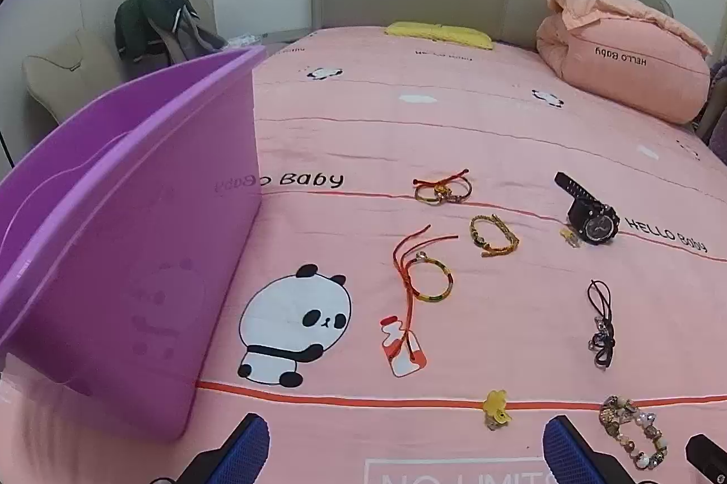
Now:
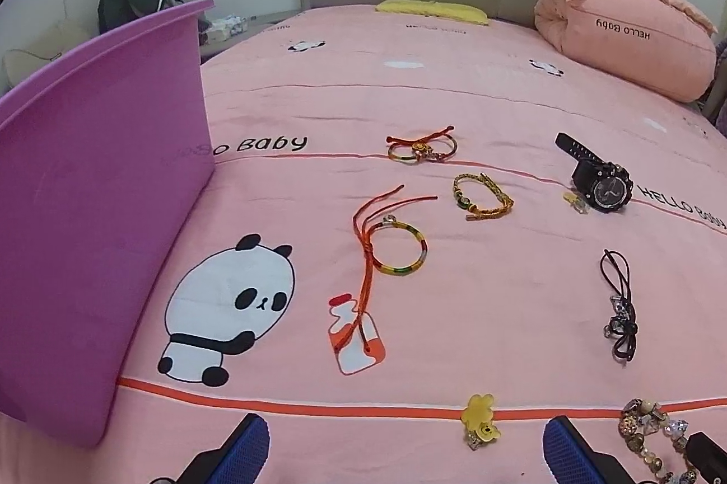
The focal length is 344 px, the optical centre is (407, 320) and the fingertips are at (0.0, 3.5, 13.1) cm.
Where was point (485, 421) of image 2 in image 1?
[500, 409]
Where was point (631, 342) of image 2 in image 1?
[609, 353]
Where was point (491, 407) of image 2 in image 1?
[504, 399]
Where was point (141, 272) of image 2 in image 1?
[210, 292]
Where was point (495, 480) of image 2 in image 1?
[508, 452]
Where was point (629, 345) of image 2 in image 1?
[608, 355]
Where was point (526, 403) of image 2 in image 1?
[529, 397]
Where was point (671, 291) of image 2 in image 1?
[647, 311]
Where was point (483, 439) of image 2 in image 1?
[499, 422]
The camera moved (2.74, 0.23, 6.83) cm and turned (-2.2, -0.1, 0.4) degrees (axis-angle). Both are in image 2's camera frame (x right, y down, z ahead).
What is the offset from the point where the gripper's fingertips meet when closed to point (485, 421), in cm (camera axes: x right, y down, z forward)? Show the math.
In image 1: (500, 409)
Lens distortion: small
Corrected for the turn = (500, 409) rotated by (2.2, 0.1, -0.4) degrees = (500, 394)
Parallax in y = 394 - 421 = -27 px
Pixels from centre = 394 - 320 = 74 px
Depth = (focal length * move down - pixels from centre * move ahead) / parallax = (344 * 0.23 - 74 * 6.83) / (-27) = (79.12 - 505.42) / (-27) = -426.3 / (-27) = 15.8 cm
Right of the camera ~ 3.8 cm
Down from the camera ~ 4.9 cm
Offset = (right, down, depth) - fingertips = (3.8, 4.9, 15.8) - (0.0, 3.5, 13.1) = (3.8, 1.4, 2.7) cm
If I closed now, would that point be between the fingertips? no
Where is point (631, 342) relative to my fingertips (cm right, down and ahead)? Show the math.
In image 1: (609, 353)
Lens distortion: noticeable, but triangulation still works here
Corrected for the turn = (609, 353) rotated by (2.2, 0.1, -0.4) degrees = (609, 338)
Parallax in x = 609 - 631 = -22 px
Pixels from centre = 609 - 407 = 202 px
Depth = (focal length * move right - pixels from centre * move ahead) / parallax = (344 * 2.74 - 202 * 6.83) / (-22) = (942.56 - 1379.66) / (-22) = -437.1 / (-22) = 19.9 cm
Right of the camera ~ 15.3 cm
Down from the camera ~ 1.4 cm
Offset = (right, down, depth) - fingertips = (15.3, 1.4, 19.9) - (0.0, 3.5, 13.1) = (15.3, -2.1, 6.8) cm
If I closed now, would that point be between the fingertips? no
